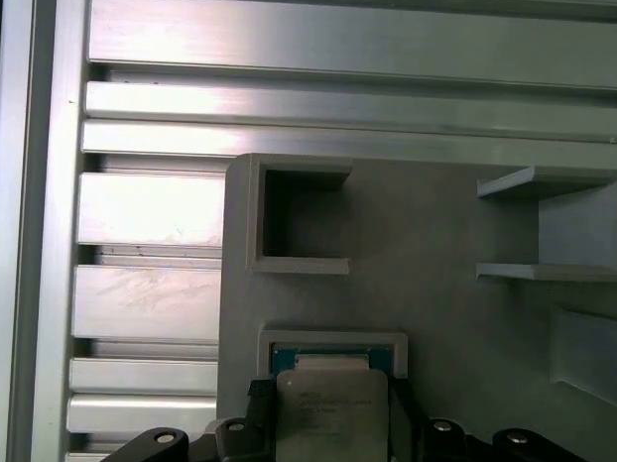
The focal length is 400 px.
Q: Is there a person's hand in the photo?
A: No, there is no person's hand in view.
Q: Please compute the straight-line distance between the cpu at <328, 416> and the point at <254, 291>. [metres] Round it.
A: 0.06
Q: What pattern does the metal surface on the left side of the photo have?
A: It has straight parallel bars with grooves between them.
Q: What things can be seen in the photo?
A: Slotted metal surface, grey fixture, chip, black gripper
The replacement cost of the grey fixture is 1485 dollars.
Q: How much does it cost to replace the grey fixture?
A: It costs 1485 dollars to replace the grey fixture.
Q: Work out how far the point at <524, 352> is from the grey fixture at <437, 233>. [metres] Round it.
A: 0.06
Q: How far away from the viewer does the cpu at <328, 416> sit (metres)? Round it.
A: 0.14
